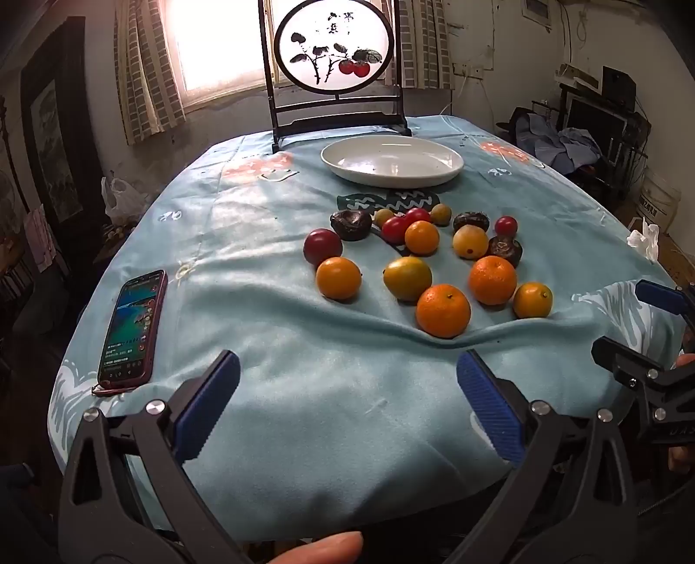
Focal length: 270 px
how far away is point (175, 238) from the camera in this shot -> About 33.8 centimeters from the camera.
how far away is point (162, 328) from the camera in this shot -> About 22.5 centimeters from the camera.
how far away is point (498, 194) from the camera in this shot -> About 37.5 centimeters from the camera.
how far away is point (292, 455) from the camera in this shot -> About 13.3 centimeters from the camera.
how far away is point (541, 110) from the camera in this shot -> About 103.2 centimeters from the camera.
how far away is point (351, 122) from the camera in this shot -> About 63.6 centimeters from the camera.
